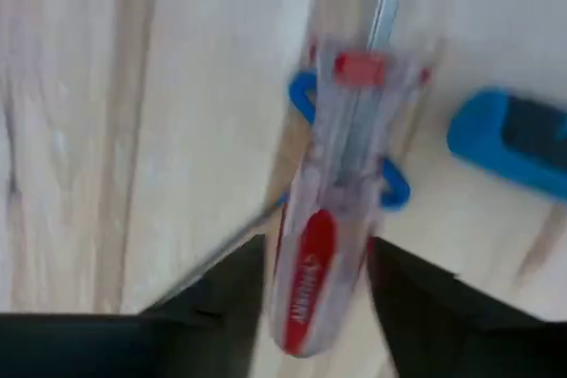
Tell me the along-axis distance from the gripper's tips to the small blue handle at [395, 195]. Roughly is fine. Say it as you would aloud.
Two inches
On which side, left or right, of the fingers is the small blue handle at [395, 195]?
Right
